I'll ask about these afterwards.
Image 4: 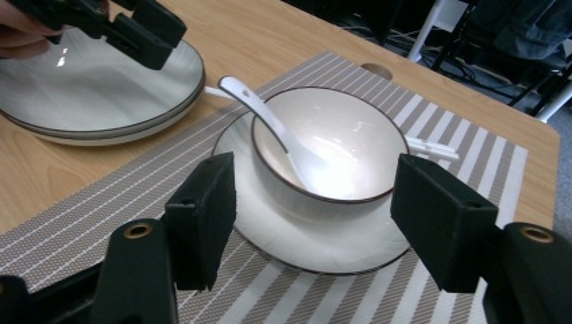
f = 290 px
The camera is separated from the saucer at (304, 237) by 22 cm.
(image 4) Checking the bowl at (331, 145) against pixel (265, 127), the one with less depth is pixel (265, 127).
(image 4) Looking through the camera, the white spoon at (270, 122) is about 21 cm away.
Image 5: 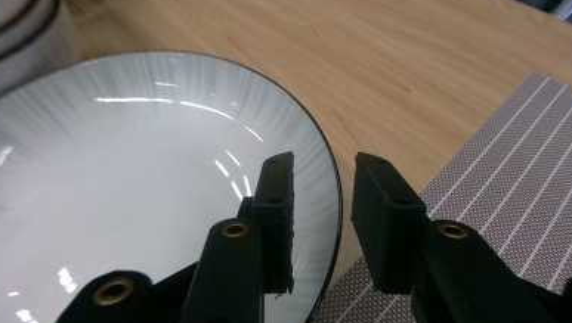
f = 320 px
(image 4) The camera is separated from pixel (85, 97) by 29 cm.
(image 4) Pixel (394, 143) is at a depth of 22 cm.
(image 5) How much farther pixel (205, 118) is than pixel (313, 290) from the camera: 9 cm.
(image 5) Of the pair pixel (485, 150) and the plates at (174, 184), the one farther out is pixel (485, 150).
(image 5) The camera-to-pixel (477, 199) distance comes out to 18 cm.
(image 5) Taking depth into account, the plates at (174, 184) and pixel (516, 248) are 19 cm apart.
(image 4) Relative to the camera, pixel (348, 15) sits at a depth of 206 cm.
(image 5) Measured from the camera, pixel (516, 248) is 17 cm away.
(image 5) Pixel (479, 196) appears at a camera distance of 19 cm.
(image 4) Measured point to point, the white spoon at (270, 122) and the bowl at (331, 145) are 7 cm apart.
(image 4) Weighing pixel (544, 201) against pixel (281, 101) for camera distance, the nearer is pixel (281, 101).
